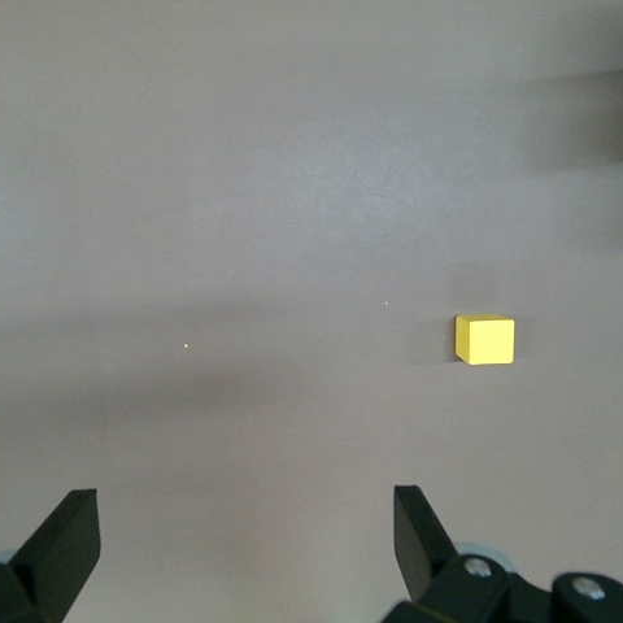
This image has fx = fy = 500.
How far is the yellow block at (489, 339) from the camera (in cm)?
54.4
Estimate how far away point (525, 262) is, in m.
0.590
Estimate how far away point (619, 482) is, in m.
0.627
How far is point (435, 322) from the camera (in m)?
0.602
